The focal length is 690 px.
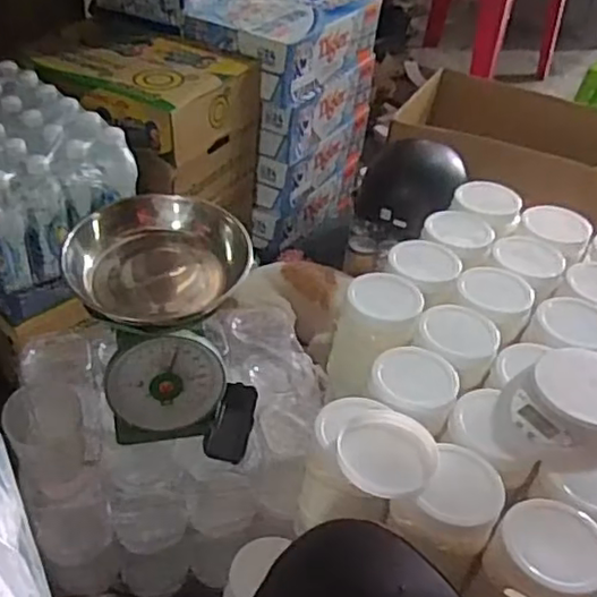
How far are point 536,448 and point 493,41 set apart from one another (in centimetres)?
192.2

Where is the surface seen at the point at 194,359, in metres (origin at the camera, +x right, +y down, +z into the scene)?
(-0.121, 0.071, 0.785)

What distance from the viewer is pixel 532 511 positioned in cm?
62.7

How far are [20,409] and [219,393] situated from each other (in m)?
0.237

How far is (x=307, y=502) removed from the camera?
0.729 m

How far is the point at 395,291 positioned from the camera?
86.1 centimetres

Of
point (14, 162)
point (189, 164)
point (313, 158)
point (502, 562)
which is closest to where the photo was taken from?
point (502, 562)

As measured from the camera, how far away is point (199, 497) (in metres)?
0.869

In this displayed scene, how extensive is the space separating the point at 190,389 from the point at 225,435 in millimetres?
73

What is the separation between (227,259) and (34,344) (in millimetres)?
358

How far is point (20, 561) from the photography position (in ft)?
1.241

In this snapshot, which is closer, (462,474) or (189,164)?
(462,474)

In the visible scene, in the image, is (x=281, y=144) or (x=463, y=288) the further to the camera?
(x=281, y=144)

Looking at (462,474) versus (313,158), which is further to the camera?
(313,158)

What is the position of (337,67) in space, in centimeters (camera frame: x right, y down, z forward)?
(7.6, -47.6, 147.7)

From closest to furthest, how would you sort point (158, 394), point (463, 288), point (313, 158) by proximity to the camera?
point (158, 394), point (463, 288), point (313, 158)

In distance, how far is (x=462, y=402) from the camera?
733 mm

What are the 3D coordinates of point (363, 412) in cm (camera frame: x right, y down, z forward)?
(6.3, 11.5, 69.1)

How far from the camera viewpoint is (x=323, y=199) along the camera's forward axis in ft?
5.512

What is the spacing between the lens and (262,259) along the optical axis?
1.574 meters

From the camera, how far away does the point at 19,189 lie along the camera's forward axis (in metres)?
0.961

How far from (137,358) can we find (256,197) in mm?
799
